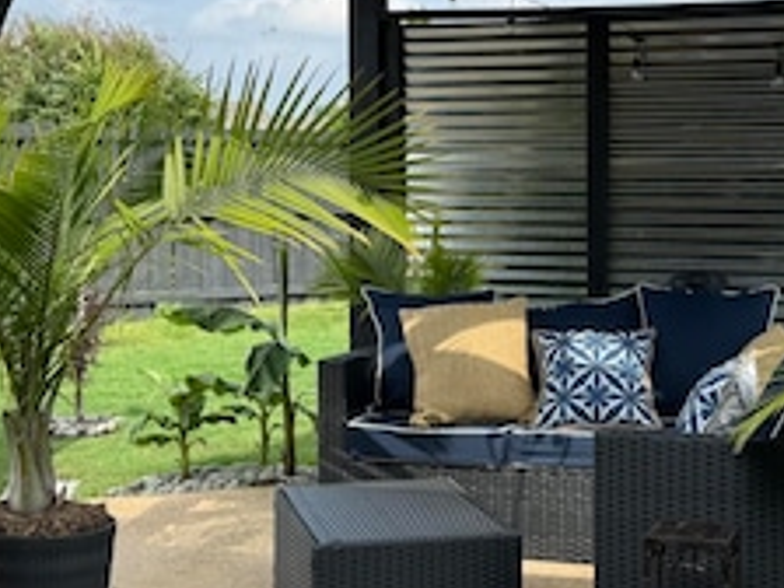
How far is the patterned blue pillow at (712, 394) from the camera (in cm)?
417.6
